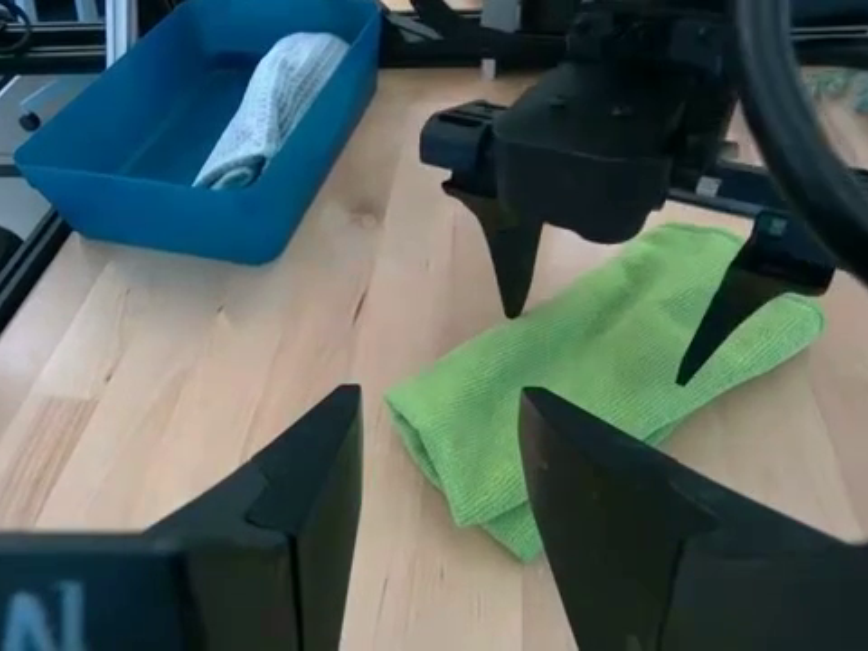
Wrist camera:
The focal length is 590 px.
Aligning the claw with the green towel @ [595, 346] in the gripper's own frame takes 10.8 cm right and 6.7 cm down.
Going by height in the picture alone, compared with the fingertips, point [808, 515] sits lower.
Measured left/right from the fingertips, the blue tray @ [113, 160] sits 21.5 cm left.
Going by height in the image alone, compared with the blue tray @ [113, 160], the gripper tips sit lower.
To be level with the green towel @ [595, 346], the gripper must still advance 19.9 cm.
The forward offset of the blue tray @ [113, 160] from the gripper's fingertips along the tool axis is 37.4 cm.
